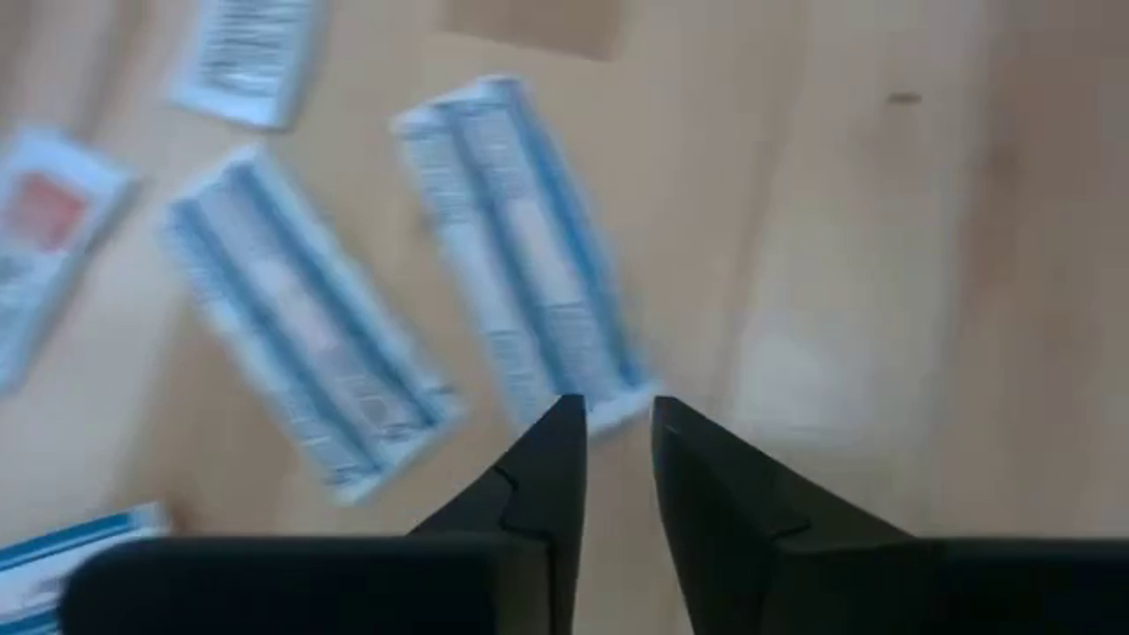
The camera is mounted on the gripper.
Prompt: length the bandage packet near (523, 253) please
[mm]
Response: I make the bandage packet near (523, 253) about 89 millimeters.

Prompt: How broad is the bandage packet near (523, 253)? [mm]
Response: That'd be about 33 millimeters.

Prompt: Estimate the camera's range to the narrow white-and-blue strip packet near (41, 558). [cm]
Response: Roughly 12.8 centimeters from the viewpoint.

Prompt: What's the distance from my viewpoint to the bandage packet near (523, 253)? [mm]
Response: I'd say 135 millimeters.

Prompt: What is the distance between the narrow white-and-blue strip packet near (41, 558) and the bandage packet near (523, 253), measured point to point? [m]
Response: Estimated: 0.128 meters.

